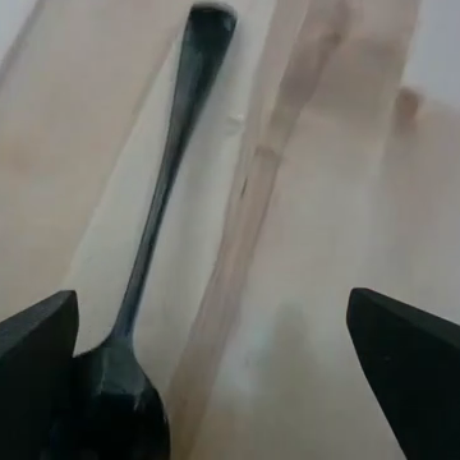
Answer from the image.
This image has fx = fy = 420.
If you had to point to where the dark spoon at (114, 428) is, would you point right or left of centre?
left

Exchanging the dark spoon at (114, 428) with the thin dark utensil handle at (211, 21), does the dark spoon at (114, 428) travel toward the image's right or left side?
right

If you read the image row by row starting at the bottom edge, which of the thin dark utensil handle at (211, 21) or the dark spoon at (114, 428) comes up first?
the dark spoon

